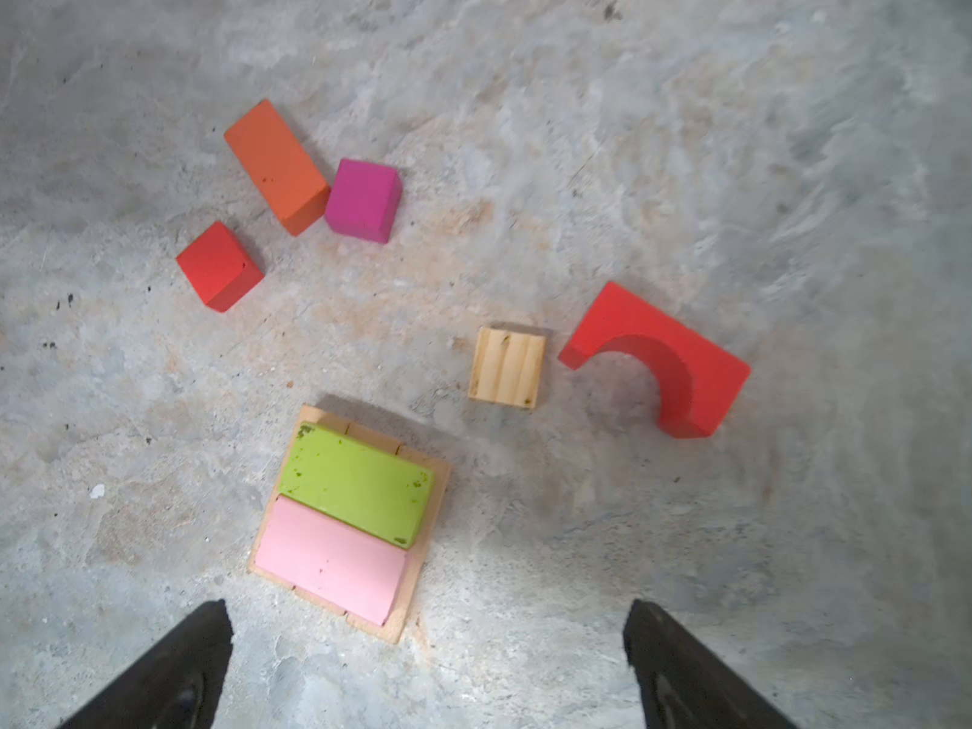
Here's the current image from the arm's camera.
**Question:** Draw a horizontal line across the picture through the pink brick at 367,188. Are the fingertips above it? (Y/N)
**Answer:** N

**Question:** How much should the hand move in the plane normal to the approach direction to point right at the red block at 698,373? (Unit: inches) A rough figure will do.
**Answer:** 4in right, then 1in up

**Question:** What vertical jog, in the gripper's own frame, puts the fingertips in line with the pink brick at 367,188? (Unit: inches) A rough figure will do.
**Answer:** 3in up

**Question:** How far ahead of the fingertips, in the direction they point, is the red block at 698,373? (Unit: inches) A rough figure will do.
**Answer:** 3in

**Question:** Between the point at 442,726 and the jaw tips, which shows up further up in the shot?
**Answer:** the jaw tips

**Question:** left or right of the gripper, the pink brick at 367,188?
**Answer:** left

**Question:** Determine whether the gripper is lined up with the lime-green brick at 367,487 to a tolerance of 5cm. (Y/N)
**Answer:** Y

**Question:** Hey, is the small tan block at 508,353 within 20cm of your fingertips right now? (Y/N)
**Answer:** Y

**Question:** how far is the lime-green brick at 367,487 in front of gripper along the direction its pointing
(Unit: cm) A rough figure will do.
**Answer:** 7cm

